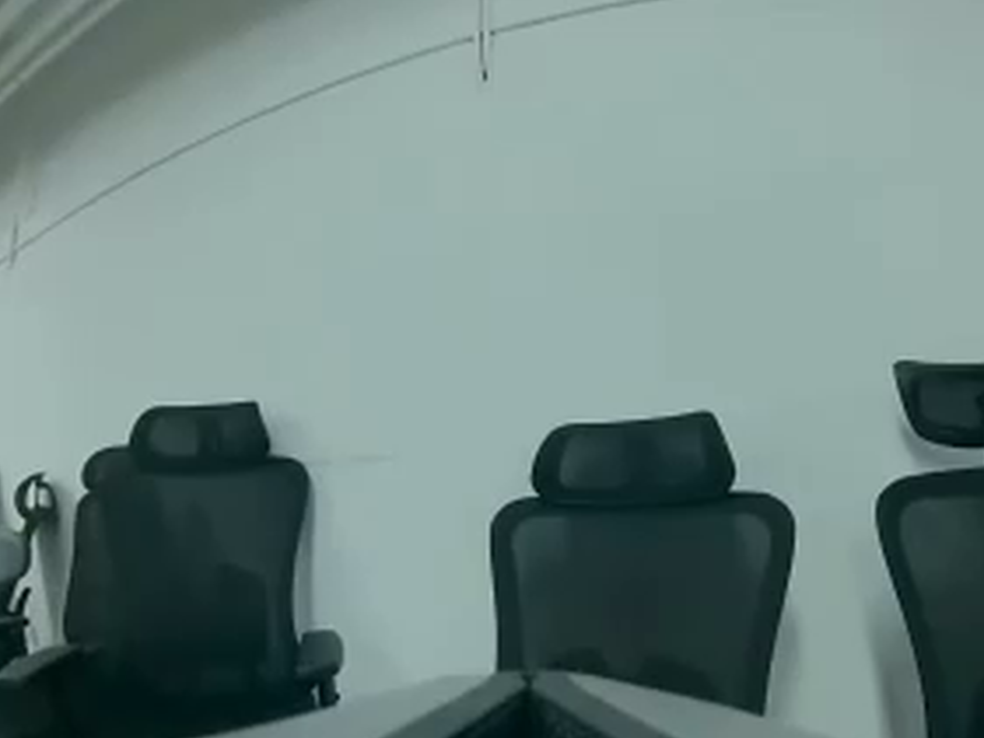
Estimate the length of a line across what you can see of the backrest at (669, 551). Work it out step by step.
Physical size ≈ 50.2 cm
Edges: (496, 522), (786, 571)
Size in the image = sqrt((786 - 496)^2 + (571 - 522)^2) = 294 px
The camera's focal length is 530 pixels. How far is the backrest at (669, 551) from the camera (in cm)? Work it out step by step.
Distance = focal length * physical size / size in the image = 530 * 50.2 / 294 = 90.5 cm
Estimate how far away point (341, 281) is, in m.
1.227
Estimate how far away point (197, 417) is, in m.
1.173
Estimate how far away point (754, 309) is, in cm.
97.9
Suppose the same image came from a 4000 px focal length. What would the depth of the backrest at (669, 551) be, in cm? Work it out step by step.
Distance = focal length * physical size / size in the image = 4000 * 50.2 / 294 = 683.0 cm
